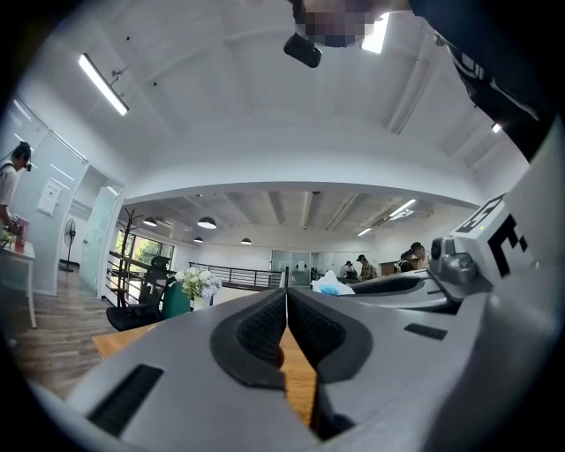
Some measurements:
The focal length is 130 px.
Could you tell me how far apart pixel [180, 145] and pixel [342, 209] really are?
approx 503 cm
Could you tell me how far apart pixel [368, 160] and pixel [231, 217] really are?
approx 586 cm
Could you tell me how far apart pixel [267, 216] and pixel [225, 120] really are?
approx 447 cm
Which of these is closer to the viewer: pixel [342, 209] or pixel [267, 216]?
Pixel [342, 209] is in front.
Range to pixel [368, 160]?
It's about 147 cm away.
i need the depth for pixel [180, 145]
I'd say 201 cm.
